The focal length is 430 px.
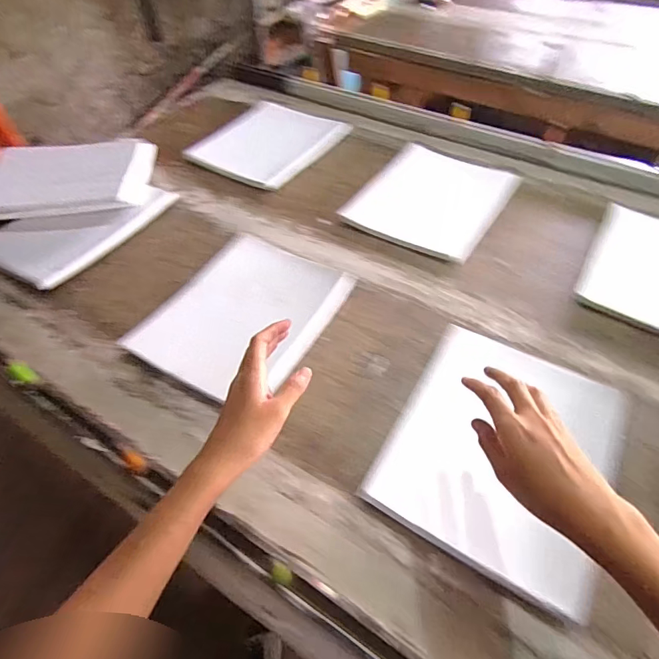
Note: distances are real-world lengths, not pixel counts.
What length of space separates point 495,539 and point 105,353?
53.6 centimetres

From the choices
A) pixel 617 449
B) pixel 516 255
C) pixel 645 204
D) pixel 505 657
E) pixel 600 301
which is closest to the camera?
pixel 505 657

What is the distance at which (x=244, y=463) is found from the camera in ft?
1.082

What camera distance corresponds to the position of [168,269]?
70.9 cm

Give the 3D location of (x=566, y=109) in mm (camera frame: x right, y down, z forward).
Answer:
(629, -585, 1145)

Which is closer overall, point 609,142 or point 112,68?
point 609,142

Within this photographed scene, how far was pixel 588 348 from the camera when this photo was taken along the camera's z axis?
1.954 ft

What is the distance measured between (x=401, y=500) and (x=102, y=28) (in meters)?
1.855

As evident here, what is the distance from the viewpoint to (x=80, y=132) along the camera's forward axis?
66.85 inches

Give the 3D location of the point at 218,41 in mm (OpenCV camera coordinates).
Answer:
(-527, -1369, 2050)

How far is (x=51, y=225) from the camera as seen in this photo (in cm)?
72.7

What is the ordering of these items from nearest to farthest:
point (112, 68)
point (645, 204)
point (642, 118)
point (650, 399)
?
1. point (650, 399)
2. point (645, 204)
3. point (642, 118)
4. point (112, 68)

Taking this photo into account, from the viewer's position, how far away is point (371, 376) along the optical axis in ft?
1.843

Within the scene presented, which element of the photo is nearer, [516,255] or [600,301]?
[600,301]

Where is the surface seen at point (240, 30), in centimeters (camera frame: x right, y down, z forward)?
(-43.2, -145.6, 209.7)

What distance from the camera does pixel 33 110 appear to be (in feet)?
4.798

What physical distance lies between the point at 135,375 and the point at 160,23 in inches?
71.98

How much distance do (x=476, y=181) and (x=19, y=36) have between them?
1688 mm

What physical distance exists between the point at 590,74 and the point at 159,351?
69.13 inches

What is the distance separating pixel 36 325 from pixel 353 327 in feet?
1.481

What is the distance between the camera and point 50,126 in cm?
156.6

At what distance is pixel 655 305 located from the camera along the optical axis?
2.021 feet

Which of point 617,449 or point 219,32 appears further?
point 219,32
